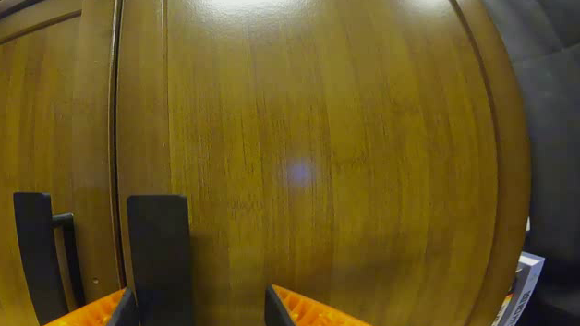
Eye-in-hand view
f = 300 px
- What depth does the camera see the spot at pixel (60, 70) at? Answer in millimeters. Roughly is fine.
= 153
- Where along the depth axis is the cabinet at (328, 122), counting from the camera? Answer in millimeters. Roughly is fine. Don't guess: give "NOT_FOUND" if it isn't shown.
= 163
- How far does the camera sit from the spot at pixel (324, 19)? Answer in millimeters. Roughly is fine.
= 166
